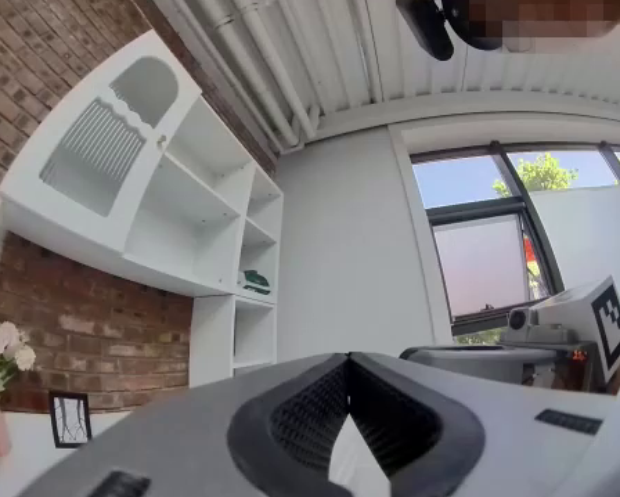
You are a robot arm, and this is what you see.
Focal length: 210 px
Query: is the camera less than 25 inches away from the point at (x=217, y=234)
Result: no
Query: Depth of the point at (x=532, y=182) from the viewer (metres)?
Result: The point at (x=532, y=182) sits about 1.26 metres away.
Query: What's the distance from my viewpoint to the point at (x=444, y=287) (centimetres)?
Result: 133 centimetres or so.
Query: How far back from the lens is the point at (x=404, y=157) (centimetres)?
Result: The camera is 146 centimetres from the point at (x=404, y=157).
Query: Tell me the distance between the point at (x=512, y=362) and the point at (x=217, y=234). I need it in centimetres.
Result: Around 100 centimetres.
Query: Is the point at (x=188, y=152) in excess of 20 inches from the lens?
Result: yes
